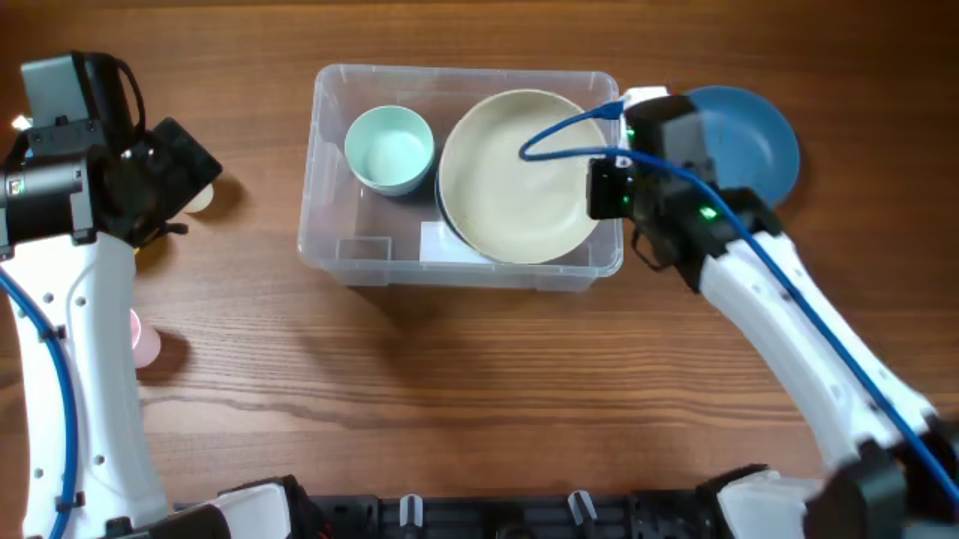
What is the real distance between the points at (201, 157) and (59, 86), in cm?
16.6
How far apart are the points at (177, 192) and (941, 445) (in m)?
0.612
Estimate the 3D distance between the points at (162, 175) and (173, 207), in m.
0.028
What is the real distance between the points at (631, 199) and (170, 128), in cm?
43.2
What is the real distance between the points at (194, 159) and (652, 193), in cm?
41.7
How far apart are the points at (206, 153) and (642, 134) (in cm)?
39.0
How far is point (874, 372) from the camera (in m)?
0.447
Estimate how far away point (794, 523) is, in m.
0.541
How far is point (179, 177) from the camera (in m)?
0.600
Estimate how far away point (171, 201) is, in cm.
60.0
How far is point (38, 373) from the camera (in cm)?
39.4
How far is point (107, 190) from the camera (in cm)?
42.7
